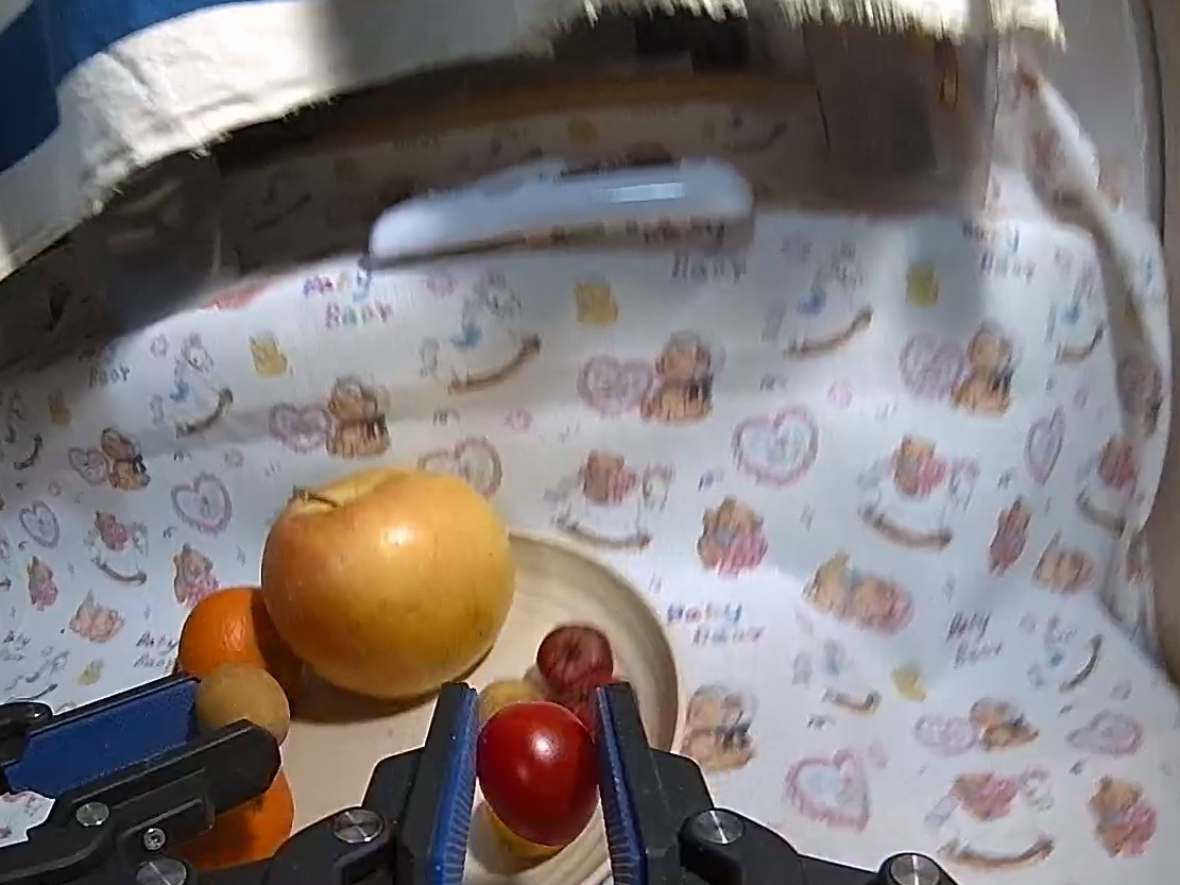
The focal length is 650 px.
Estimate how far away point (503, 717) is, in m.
0.121
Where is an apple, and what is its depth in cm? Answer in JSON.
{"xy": [385, 580], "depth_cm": 18.9}
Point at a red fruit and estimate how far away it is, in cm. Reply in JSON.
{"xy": [537, 778], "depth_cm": 11.3}
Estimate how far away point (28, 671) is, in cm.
27.8
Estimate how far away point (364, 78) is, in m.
0.201
